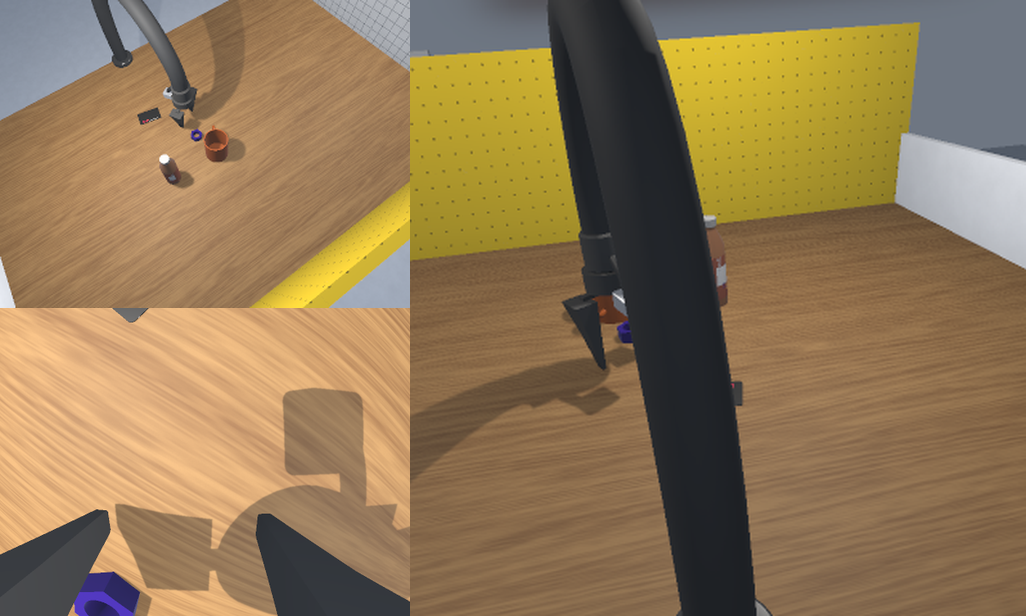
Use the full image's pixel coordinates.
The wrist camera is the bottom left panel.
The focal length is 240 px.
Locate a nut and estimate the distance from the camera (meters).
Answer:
[109,594], 0.115 meters

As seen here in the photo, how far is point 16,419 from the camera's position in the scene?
111 mm

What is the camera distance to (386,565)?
139 millimetres

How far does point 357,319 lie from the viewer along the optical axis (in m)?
0.10

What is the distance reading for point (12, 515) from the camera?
125 millimetres

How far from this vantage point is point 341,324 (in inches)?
4.06

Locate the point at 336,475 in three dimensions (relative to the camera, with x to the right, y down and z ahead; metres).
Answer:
(0.075, 0.009, 0.122)

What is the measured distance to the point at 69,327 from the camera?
0.333ft

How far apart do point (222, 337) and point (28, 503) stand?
0.505ft

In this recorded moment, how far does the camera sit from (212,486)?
0.398ft

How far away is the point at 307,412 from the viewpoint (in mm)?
114

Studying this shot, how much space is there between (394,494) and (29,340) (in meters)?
0.26

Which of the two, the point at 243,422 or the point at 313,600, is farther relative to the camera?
the point at 243,422

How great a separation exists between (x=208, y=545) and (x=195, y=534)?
1.0 cm

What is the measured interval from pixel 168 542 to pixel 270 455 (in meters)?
0.07

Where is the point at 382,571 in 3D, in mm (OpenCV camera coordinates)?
(144, 91, 140)
